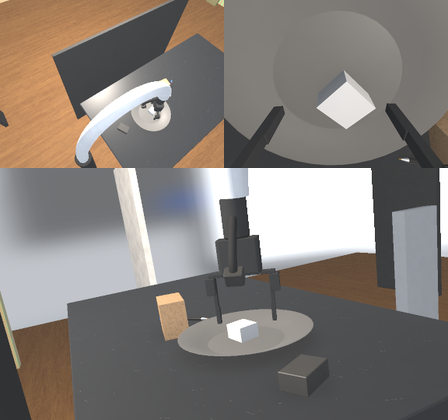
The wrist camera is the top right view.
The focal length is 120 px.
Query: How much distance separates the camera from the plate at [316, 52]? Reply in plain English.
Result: I'd estimate 11.6 centimetres.
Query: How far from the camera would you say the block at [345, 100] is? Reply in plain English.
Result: Roughly 11.2 centimetres.
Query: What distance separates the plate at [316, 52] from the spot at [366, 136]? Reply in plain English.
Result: roughly 13.1 centimetres
